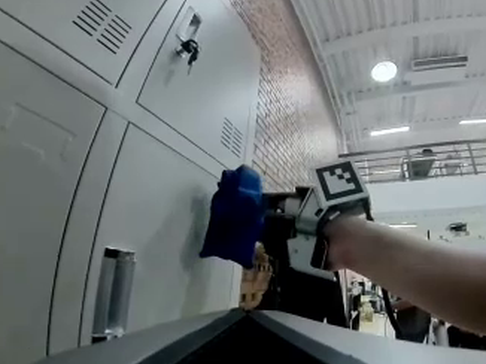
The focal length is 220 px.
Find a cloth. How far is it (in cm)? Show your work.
Location: (234, 215)
Edge pixels: (227, 260), (247, 168)
Size in the image = sqrt((247 - 227)**2 + (260 - 168)**2) = 94 px
Actual size ~ 13.9 cm
Depth = focal length * actual size / size in the image = 220 * 13.9 / 94 = 32.5 cm
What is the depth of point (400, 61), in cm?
371.1
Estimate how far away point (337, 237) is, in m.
0.275
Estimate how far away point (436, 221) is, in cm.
414.7
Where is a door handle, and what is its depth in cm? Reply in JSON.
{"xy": [111, 291], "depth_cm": 20.7}
